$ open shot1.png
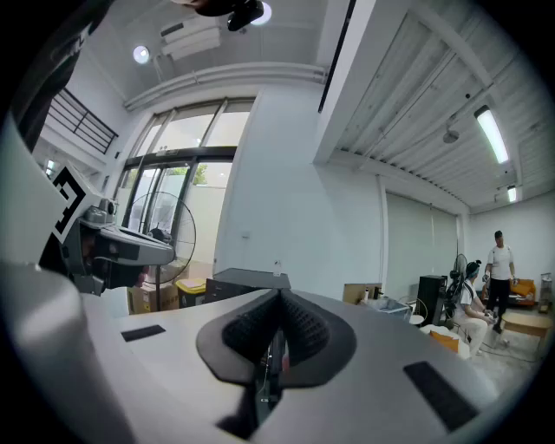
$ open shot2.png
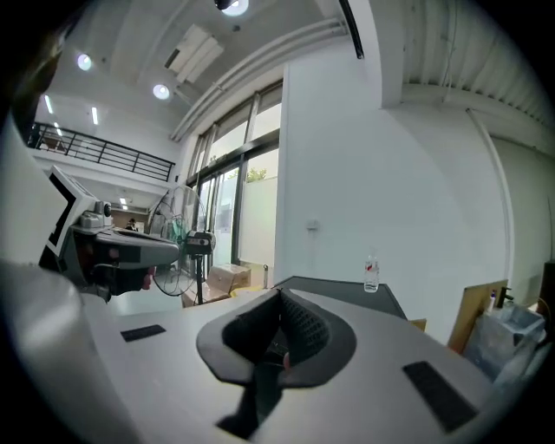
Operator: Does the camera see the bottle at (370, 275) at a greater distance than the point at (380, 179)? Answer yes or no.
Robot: no
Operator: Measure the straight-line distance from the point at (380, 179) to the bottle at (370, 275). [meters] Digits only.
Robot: 0.81
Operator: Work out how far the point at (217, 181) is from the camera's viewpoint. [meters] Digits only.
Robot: 2.65
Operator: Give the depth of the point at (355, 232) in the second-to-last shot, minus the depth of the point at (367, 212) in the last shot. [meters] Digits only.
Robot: 0.77
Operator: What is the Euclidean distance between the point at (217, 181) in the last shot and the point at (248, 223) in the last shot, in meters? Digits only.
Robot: 1.41
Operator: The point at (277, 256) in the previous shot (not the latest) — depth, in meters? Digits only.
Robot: 1.63
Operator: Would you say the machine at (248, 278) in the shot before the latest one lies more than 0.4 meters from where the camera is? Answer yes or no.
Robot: yes
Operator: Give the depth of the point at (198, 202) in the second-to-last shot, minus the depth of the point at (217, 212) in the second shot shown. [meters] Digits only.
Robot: -0.42
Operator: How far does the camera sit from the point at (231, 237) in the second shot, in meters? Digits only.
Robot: 2.10
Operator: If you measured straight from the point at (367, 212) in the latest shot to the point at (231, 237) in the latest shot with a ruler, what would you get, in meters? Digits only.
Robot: 1.92
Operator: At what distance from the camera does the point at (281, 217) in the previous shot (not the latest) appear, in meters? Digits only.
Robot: 1.73
